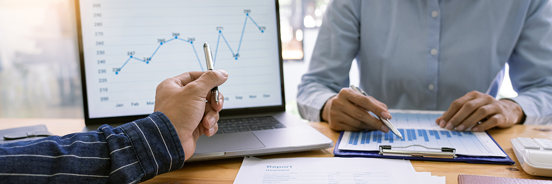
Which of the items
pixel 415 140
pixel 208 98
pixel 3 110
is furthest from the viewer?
pixel 3 110

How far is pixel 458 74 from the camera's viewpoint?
1.07 meters

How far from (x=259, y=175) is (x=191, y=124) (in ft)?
0.45

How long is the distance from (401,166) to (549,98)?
2.29 feet

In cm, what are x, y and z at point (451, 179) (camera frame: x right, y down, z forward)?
(27, 13, 47)

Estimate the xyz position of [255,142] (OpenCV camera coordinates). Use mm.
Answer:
(-41, 99, 599)

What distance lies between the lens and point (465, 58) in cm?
105

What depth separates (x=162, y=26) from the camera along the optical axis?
2.46 ft

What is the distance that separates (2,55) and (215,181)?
9.72 ft

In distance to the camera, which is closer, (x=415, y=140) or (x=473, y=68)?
(x=415, y=140)

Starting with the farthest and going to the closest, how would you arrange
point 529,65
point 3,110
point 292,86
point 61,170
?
point 292,86 → point 3,110 → point 529,65 → point 61,170

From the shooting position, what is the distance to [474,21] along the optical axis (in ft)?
3.39

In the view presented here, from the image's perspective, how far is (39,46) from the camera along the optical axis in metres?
2.54

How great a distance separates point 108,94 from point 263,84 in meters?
0.37

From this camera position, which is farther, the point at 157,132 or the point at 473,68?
the point at 473,68

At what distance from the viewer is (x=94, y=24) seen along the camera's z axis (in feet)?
2.38

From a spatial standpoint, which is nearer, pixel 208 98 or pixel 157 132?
pixel 157 132

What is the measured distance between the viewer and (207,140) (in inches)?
24.2

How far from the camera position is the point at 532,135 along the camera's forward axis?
0.70 m

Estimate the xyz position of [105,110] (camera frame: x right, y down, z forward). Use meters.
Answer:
(-0.41, 0.04, 0.73)

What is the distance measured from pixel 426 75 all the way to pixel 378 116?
515mm

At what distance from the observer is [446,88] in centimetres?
109

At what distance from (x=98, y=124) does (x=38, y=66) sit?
2.42 meters
